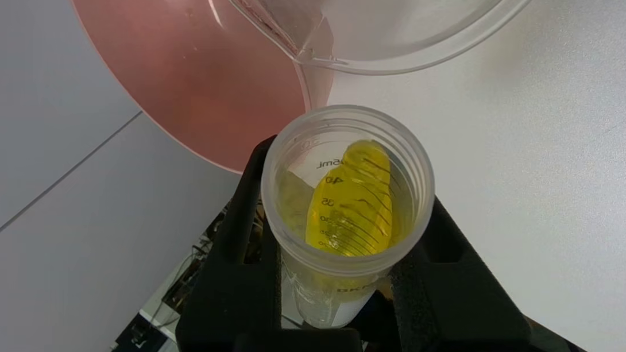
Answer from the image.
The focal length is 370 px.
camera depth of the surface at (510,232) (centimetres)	26.1
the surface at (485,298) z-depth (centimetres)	7.2
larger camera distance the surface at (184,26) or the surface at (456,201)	surface at (456,201)
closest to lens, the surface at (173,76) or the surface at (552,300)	surface at (173,76)
